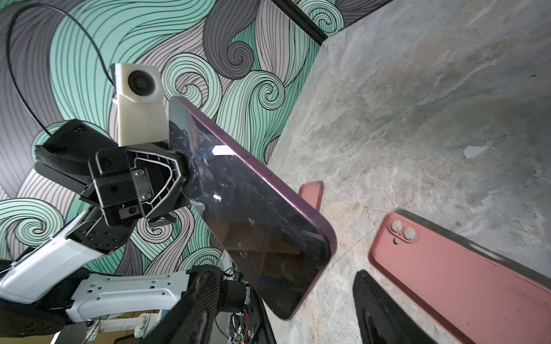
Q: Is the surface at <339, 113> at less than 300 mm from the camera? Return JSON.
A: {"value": false}
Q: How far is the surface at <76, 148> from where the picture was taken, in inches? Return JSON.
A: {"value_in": 8.8}
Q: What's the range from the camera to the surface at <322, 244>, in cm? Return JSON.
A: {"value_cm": 8.0}
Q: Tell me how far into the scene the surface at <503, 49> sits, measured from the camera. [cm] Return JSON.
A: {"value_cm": 21.8}
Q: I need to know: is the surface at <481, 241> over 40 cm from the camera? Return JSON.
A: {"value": false}
